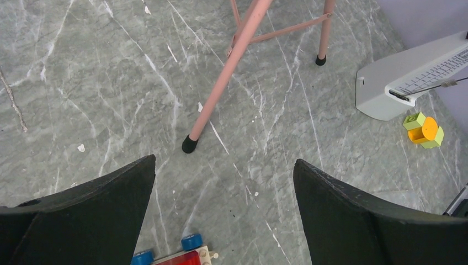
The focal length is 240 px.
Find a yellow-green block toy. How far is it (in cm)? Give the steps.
Pixel: (434, 143)
Edge pixels: (426, 148), (443, 132)
Size in pixels = √((443 - 426)² + (148 - 132)²) = 23 px
Actual size ≈ 4.9 cm
Distance from the camera = focal length × actual size / size in pixels = 240 × 4.9 / 23 = 51.1 cm
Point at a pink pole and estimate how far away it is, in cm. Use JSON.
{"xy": [254, 19], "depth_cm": 24.7}
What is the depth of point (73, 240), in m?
0.07
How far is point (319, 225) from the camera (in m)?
0.10
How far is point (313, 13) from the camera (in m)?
0.54
